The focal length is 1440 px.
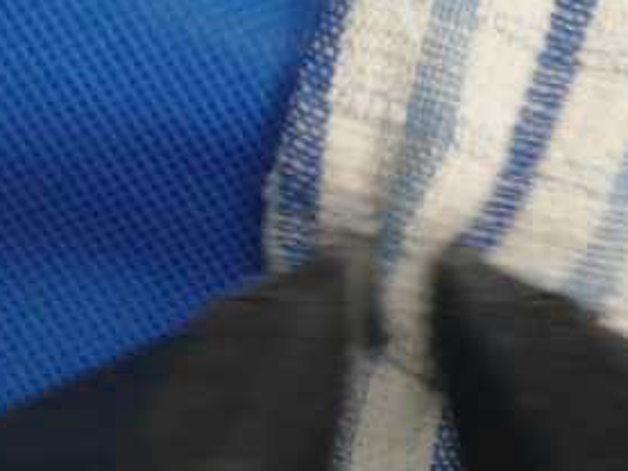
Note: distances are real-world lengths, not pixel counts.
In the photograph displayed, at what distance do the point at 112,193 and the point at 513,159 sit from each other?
0.160 feet

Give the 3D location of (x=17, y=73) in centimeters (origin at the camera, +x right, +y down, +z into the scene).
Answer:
(-3.2, -1.8, 15.7)

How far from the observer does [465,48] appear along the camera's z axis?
17.2 centimetres

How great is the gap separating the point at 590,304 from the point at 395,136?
0.106ft

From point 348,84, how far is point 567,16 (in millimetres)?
27

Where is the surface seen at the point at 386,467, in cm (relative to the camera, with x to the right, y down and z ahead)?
(0.9, 2.8, 17.3)

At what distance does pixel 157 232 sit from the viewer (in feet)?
0.527

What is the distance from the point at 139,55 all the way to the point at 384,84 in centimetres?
3.1

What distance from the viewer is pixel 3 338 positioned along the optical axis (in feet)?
0.531

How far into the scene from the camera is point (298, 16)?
0.555 ft

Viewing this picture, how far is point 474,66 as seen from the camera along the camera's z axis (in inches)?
6.76

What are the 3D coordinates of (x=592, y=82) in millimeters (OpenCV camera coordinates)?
(32, -18, 166)

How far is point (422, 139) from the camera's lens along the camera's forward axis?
17.1 centimetres

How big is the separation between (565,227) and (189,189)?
1.86 inches

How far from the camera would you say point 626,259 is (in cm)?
17.6

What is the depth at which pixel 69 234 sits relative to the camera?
0.161 m

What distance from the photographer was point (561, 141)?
0.572 ft
